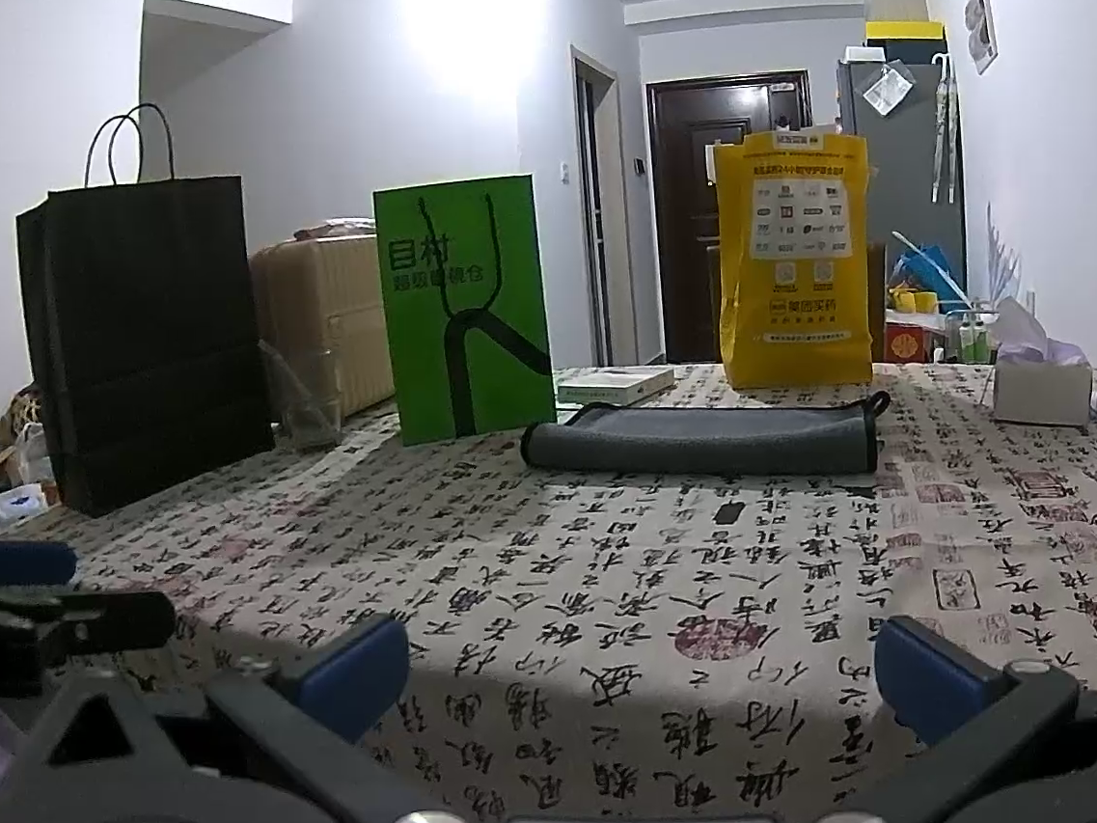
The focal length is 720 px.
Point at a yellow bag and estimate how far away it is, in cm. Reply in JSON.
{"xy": [789, 189], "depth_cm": 78.0}
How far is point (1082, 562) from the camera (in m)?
0.367
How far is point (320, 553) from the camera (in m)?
0.471
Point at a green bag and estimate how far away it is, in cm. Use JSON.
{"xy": [457, 245], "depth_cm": 71.2}
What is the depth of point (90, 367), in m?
0.544
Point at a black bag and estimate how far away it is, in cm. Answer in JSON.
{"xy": [136, 276], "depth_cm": 58.1}
